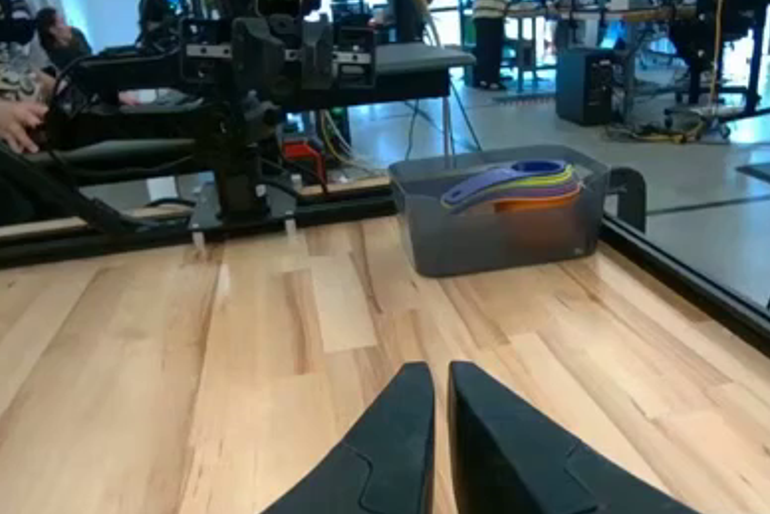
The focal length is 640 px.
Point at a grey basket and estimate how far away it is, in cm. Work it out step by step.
Position in the image: (465, 243)
Edges: (401, 222), (604, 196)
Size in pixels = √((604 - 401)² + (222 - 196)²) = 205 px
Real size ≈ 19.5 cm
Depth = focal length · real size / size in pixels = 640 · 19.5 / 205 = 60.9 cm
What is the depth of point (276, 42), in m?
0.522
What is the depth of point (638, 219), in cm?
73.5
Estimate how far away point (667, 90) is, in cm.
495.5
